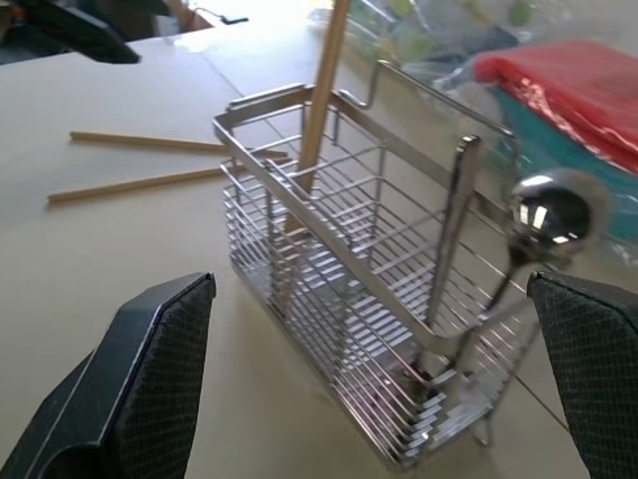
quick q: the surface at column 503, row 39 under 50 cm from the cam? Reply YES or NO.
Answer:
NO
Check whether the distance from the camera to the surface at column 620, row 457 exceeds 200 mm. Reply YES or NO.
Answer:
NO
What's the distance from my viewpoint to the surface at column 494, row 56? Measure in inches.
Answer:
Roughly 20.9 in
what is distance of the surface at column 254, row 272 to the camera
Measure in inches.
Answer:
Roughly 15.8 in
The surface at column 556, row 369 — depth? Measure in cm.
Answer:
Roughly 9.3 cm
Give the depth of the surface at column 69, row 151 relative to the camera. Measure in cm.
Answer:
Roughly 53.4 cm
